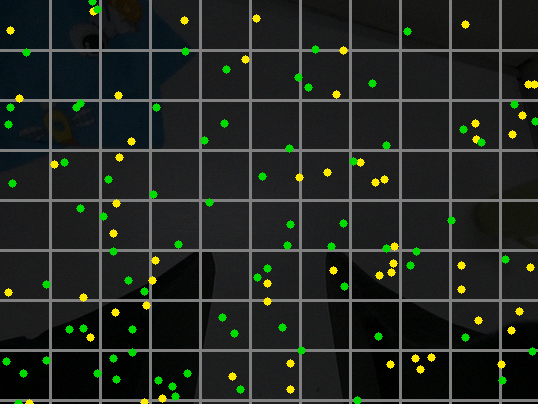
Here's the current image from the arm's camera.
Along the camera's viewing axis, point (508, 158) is 70.6 centimetres out.
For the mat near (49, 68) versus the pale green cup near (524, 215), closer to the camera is the mat.
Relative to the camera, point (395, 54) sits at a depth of 64.3 centimetres.
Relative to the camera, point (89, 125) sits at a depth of 39.8 centimetres.
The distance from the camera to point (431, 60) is 68.4 centimetres.
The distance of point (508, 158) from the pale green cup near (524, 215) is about 19.7 centimetres.
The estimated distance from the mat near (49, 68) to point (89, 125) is 6.3 centimetres.
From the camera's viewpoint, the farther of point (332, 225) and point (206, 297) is point (332, 225).
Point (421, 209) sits 57.2 centimetres from the camera.
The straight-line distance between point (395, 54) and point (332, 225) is 33.3 centimetres.
